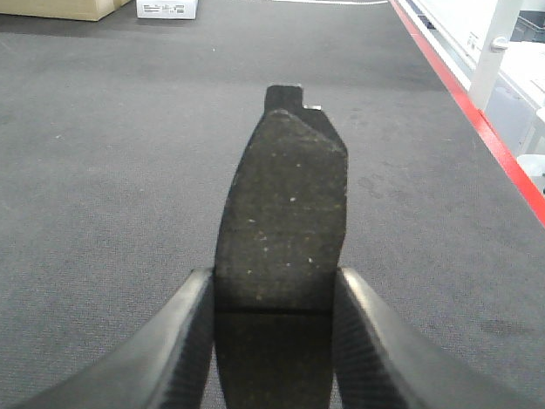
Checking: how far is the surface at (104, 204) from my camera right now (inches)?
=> About 18.9 inches from the camera.
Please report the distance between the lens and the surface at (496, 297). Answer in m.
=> Somewhere near 0.403 metres.
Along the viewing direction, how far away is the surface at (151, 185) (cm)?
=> 51.2 centimetres from the camera.
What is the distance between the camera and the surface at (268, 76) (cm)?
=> Roughly 79.6 centimetres from the viewpoint.
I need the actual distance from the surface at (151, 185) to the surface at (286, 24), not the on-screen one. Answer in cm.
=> It's about 71.4 centimetres.
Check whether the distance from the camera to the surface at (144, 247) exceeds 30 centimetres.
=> yes
